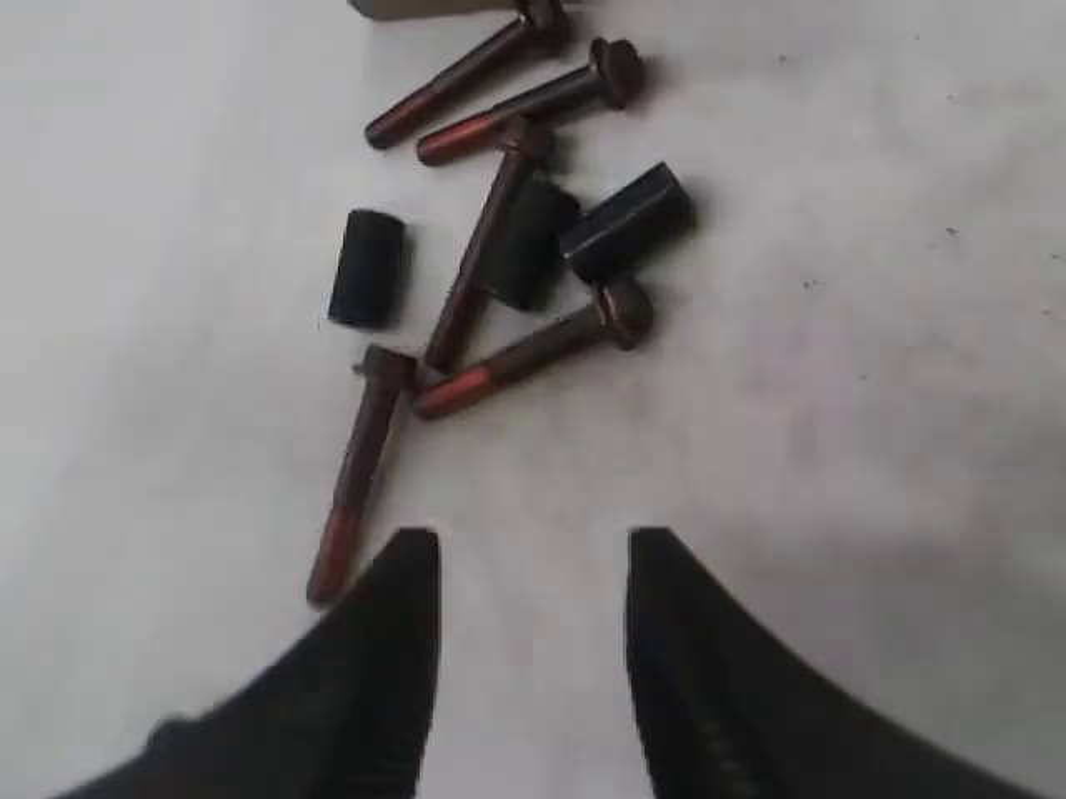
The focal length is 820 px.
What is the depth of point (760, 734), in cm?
6.9
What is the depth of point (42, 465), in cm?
30.7
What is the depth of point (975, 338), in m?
0.178
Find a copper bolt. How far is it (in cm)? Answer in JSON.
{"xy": [527, 145], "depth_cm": 22.8}
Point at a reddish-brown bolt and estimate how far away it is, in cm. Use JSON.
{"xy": [390, 370], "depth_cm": 23.3}
